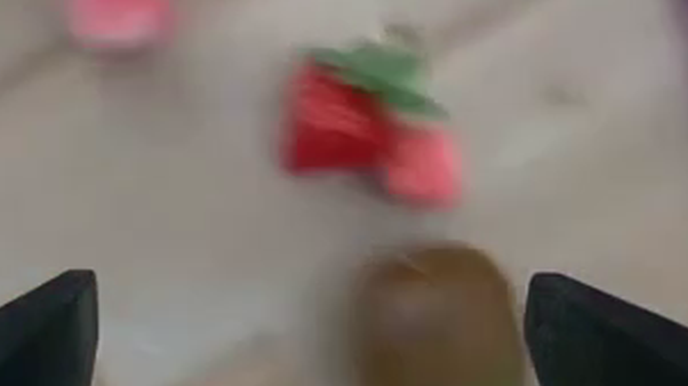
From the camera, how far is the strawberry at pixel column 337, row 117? 20.9 centimeters.
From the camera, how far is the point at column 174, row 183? 22.7 centimeters.
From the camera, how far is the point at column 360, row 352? 22.1 centimeters.
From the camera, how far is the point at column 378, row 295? 21.6 centimeters.
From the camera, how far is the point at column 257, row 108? 23.5 centimeters.
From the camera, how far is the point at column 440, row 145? 21.9 centimeters.
